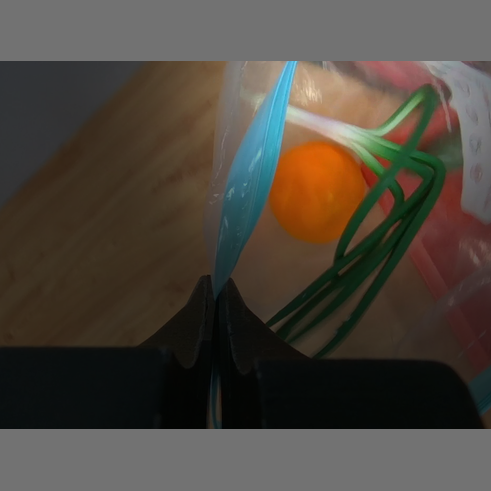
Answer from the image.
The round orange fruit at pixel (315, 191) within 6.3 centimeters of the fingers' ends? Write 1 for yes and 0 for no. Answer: 0
